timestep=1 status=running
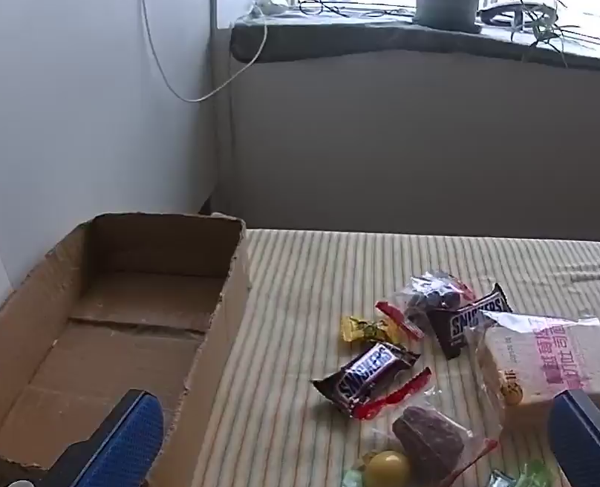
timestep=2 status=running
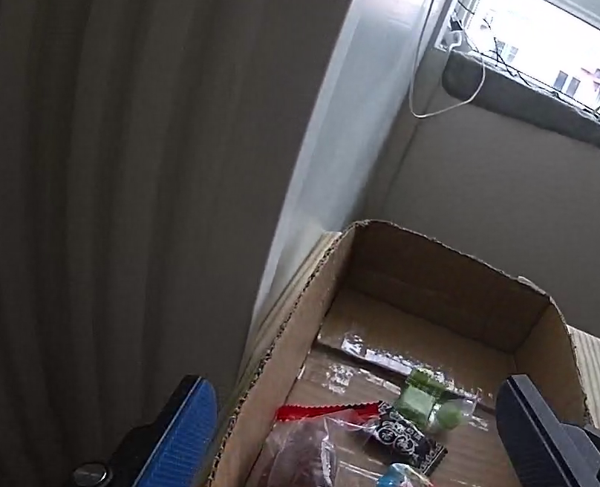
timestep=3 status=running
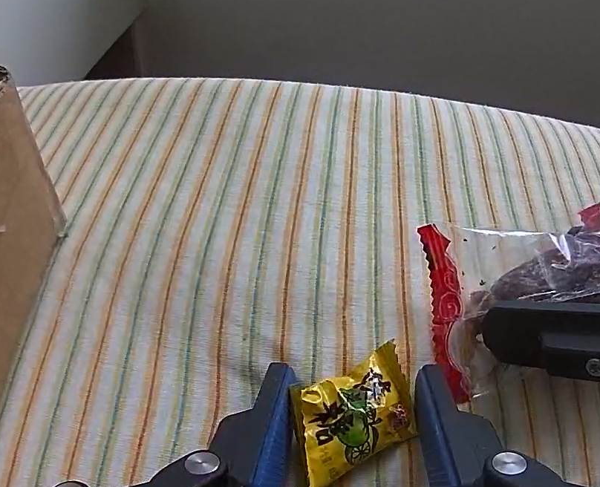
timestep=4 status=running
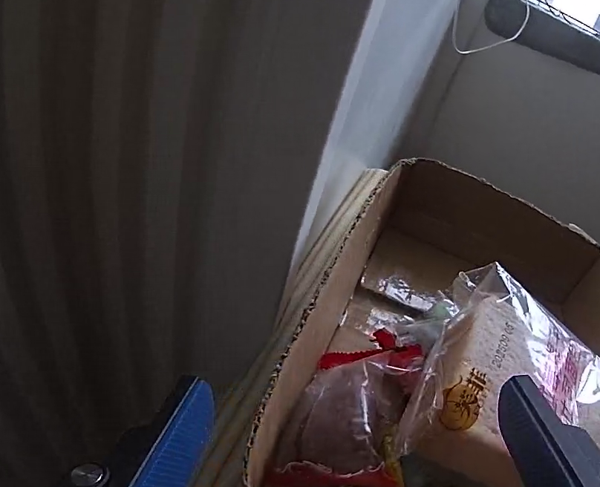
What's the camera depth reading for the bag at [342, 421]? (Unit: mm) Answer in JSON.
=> {"value_mm": 173}
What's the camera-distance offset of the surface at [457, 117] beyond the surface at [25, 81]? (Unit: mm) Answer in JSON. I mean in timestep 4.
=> {"value_mm": 591}
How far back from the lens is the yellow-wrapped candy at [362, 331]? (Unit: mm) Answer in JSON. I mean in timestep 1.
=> {"value_mm": 348}
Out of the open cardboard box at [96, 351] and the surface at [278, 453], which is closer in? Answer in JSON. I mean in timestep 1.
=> {"value": "surface at [278, 453]"}
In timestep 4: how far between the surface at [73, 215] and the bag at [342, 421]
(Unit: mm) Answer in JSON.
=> {"value_mm": 191}
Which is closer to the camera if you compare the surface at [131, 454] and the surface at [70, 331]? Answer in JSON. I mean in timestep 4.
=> {"value": "surface at [131, 454]"}
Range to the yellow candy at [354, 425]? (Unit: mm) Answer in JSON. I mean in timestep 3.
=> {"value_mm": 106}
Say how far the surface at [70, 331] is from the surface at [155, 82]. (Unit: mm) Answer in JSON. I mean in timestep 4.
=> {"value_mm": 189}
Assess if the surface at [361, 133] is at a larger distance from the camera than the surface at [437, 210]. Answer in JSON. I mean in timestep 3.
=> {"value": true}
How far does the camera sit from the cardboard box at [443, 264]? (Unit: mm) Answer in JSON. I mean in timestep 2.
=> {"value_mm": 327}
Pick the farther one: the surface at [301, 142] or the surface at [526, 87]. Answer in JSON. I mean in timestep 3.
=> {"value": "surface at [526, 87]"}
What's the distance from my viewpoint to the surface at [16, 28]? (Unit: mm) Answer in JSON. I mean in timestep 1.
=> {"value_mm": 298}
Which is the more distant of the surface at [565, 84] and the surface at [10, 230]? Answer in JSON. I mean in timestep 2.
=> {"value": "surface at [565, 84]"}
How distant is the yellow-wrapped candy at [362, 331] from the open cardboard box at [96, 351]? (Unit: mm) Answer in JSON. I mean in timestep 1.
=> {"value_mm": 216}
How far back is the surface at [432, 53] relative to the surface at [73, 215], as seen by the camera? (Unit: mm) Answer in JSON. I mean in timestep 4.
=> {"value_mm": 324}
